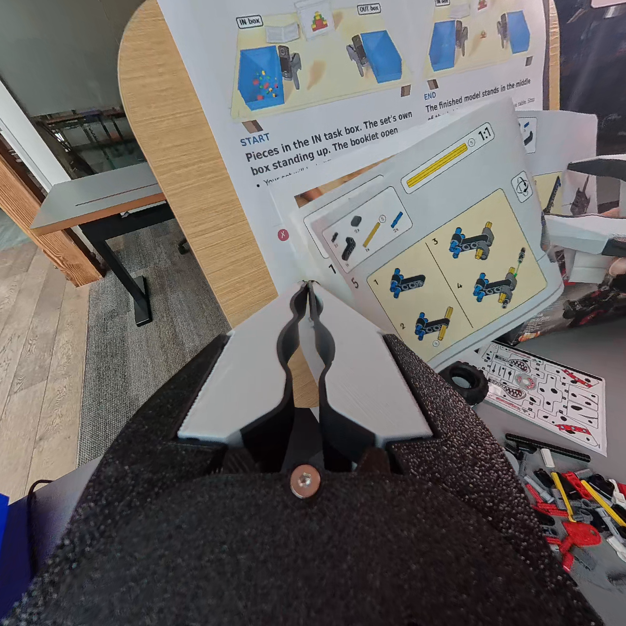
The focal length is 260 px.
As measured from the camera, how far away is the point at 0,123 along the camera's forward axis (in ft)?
7.036

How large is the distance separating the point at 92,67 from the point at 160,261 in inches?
73.69

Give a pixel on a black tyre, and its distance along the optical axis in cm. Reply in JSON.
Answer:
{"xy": [464, 381], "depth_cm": 34.0}

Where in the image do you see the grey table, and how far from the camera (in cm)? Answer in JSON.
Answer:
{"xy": [558, 345], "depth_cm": 37.0}

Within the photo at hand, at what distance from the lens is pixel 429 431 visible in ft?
0.214

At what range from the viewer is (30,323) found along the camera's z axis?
1679 mm

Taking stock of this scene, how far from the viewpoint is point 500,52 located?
0.198m

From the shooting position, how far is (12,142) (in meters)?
2.224

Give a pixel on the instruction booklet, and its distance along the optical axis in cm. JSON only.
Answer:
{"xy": [450, 271], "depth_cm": 17.7}

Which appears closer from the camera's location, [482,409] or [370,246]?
[370,246]

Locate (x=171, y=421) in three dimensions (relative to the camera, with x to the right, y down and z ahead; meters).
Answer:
(-0.036, 0.028, 0.067)

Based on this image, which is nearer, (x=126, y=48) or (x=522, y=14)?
(x=126, y=48)

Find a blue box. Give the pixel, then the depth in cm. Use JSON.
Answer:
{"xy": [3, 519], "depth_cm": 29.0}

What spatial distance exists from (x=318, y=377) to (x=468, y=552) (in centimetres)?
12.7

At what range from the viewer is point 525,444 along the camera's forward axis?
283 mm

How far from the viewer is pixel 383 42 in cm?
15.5

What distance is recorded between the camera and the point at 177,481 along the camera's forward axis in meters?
0.055

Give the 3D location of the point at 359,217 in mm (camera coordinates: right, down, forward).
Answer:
(28, -57, 157)

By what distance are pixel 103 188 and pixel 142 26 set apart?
1.629 meters

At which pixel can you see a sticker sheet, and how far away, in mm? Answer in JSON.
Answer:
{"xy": [548, 396], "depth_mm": 321}

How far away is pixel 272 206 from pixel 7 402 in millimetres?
1877

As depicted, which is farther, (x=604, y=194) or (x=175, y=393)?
(x=604, y=194)
